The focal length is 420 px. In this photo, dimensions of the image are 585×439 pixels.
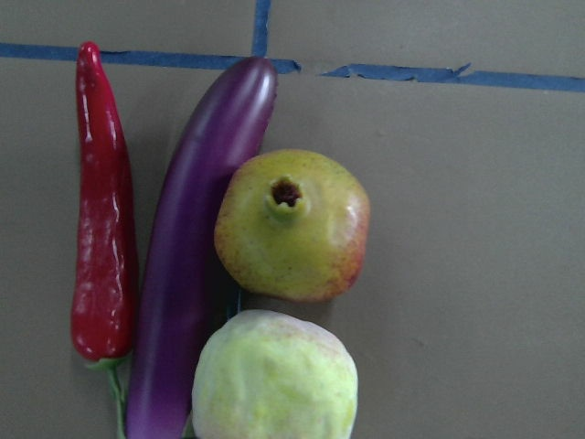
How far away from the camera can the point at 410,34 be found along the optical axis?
10.90 inches

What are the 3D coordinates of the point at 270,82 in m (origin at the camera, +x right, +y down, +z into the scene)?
(-0.014, -0.078, 0.243)

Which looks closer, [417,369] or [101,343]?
[101,343]

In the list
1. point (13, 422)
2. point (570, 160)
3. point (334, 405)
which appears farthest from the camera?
point (570, 160)

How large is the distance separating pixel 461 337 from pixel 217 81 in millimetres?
203

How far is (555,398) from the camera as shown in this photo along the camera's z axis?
0.783ft

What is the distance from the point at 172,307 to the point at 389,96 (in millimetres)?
182

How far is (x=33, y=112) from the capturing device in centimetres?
27.2

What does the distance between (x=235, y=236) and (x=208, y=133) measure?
0.227 ft

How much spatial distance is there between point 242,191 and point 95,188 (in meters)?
0.104

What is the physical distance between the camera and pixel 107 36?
28.0 cm

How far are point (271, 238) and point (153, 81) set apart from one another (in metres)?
0.158

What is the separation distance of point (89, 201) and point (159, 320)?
8.2 centimetres

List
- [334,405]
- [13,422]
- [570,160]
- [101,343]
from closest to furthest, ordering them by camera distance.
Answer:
[334,405] < [101,343] < [13,422] < [570,160]

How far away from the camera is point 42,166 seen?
0.872 feet

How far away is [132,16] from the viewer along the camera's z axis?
0.282 m

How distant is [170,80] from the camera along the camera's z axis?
0.274m

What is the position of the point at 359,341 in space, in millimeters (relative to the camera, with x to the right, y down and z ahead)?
(38, 72, 246)

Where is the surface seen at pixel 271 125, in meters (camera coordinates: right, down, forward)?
(-0.014, -0.059, 0.268)

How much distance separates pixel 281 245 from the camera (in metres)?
0.179

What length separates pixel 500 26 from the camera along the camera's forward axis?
0.908 ft

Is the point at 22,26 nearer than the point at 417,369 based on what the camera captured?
No

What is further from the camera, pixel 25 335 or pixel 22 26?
pixel 22 26
